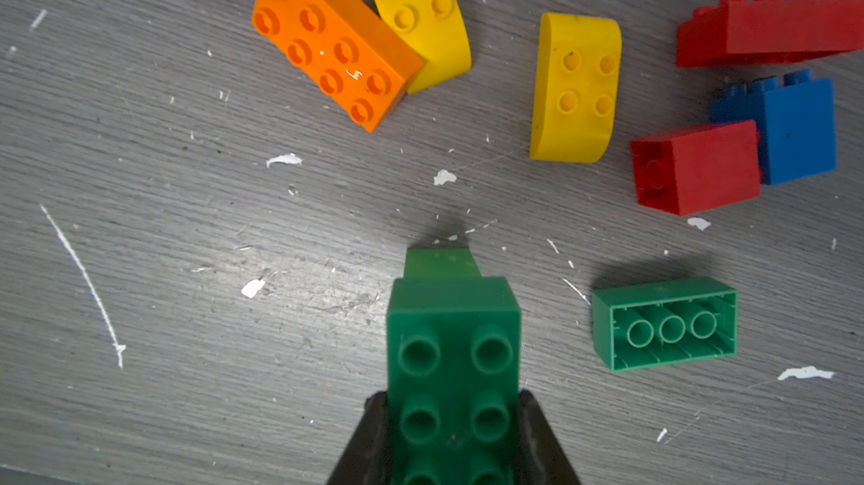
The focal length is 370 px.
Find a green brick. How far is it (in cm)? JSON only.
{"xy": [668, 322], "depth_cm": 18.2}
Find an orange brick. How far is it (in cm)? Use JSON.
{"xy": [327, 31], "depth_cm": 14.0}
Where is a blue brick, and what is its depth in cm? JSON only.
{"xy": [793, 109], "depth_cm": 15.6}
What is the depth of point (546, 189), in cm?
18.5
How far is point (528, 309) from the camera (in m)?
0.19
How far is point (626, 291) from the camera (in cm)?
18.3
